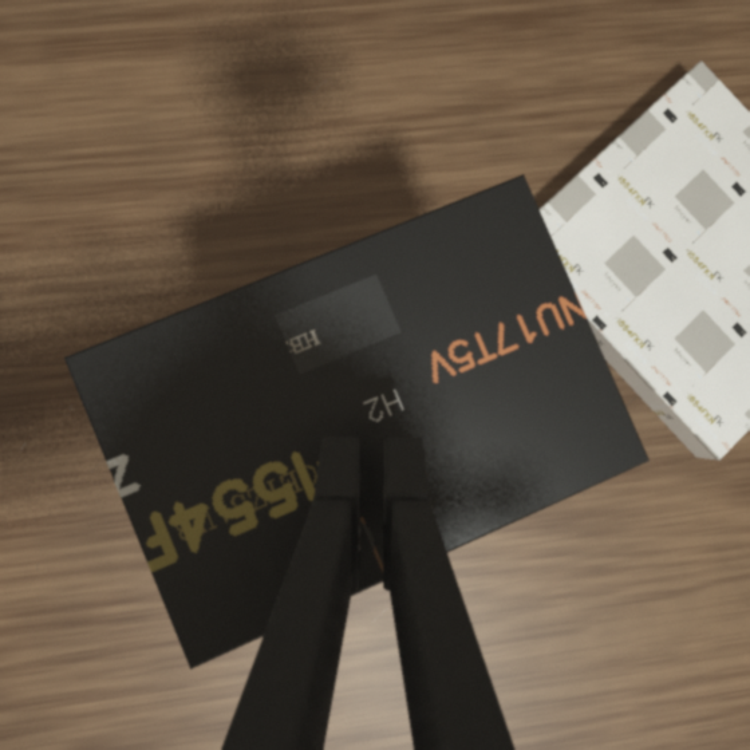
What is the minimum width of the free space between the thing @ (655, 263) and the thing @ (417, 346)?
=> around 0.059 m
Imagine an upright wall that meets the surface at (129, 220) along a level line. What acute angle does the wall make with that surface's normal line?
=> around 0°
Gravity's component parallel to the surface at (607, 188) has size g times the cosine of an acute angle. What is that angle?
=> around 90°
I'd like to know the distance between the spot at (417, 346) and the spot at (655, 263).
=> around 0.238 m
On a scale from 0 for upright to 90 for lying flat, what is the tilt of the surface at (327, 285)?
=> around 90°
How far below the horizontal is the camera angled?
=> around 85°
